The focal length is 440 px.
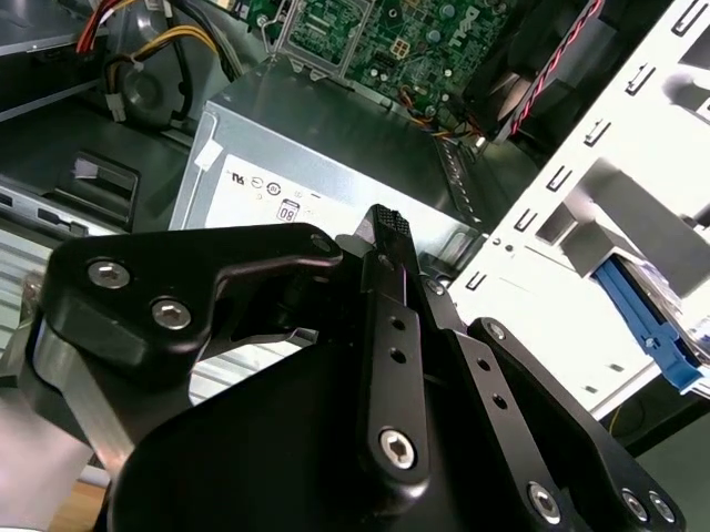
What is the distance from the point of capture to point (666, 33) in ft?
0.492

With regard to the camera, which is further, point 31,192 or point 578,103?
point 31,192

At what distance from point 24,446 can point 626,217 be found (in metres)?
0.524

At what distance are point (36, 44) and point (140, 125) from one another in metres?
0.100

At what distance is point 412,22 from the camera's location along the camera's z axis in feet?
0.940

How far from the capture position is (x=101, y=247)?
0.078m

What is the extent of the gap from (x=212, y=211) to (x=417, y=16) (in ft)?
0.620

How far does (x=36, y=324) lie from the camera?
7.5cm

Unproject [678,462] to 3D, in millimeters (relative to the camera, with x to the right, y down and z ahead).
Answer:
(1240, 760, 1656)

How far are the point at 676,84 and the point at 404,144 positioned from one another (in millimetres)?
211

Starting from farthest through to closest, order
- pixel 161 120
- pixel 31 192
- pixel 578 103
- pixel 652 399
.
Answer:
pixel 652 399
pixel 161 120
pixel 31 192
pixel 578 103

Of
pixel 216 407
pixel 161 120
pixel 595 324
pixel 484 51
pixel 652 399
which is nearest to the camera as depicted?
pixel 216 407

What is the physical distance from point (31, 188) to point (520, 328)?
1.381 ft

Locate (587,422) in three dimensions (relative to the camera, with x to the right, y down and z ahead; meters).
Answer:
(0.051, 0.035, 0.094)

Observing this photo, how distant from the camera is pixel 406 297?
0.409 ft

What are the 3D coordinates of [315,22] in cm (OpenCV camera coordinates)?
(-2.5, -16.0, 28.8)

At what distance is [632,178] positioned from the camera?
33.5cm

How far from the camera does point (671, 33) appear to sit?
15.0 cm

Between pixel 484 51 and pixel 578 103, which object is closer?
pixel 578 103

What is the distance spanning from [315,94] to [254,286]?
201mm

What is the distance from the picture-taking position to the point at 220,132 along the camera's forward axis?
194mm

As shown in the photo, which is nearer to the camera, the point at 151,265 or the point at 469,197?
the point at 151,265

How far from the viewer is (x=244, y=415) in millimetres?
68
